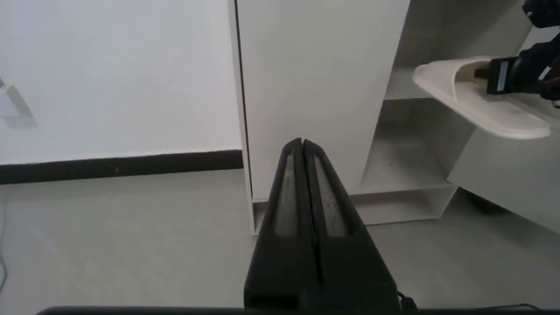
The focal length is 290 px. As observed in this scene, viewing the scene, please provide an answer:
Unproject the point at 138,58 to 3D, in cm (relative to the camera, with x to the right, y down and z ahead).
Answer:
(-36.1, -26.8, 72.8)

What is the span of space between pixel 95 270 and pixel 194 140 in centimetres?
43.8

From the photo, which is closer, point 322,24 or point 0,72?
point 322,24

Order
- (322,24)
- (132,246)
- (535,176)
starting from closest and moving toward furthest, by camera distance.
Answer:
(322,24) < (535,176) < (132,246)

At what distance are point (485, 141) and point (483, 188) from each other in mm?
135

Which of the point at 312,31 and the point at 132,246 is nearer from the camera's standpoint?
the point at 312,31

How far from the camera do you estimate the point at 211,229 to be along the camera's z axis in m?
0.810

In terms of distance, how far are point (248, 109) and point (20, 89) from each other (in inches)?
26.03

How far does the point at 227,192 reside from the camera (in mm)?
897

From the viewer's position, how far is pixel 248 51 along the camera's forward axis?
460 millimetres

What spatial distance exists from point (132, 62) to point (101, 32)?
0.091 meters

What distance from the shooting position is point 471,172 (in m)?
0.706

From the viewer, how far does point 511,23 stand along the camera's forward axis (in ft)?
1.804

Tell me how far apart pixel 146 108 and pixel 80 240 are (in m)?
0.406

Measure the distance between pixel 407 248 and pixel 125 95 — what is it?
2.925 ft

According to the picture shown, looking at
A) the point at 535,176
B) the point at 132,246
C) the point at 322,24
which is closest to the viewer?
the point at 322,24

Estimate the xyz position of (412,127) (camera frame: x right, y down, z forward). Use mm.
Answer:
(429, -111, 907)

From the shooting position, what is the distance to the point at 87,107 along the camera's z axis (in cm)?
78.6

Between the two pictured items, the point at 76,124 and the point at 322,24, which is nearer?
the point at 322,24

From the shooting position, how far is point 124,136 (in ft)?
2.799

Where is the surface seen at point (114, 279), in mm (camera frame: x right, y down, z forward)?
(-413, 295, 708)

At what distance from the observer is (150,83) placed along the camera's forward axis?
2.527 ft

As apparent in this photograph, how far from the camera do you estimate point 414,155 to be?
0.827 m
